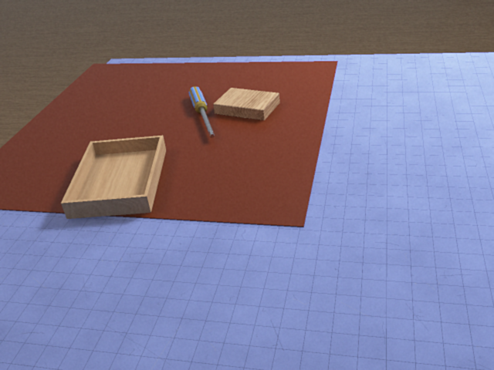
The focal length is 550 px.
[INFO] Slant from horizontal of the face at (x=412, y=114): 0 degrees
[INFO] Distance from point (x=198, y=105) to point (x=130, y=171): 163 mm
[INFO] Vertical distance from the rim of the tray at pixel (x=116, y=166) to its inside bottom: 19 mm
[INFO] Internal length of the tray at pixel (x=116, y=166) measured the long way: 127 mm
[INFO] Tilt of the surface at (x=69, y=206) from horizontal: 89 degrees
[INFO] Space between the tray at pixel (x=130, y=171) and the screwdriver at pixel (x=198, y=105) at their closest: 59 mm
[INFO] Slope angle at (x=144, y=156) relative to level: 0 degrees
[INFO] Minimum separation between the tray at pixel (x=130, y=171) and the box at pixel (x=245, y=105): 109 mm
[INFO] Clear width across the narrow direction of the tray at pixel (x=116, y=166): 88 mm
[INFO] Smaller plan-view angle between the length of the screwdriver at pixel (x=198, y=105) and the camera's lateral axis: 76 degrees
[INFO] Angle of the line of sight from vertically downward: 56 degrees
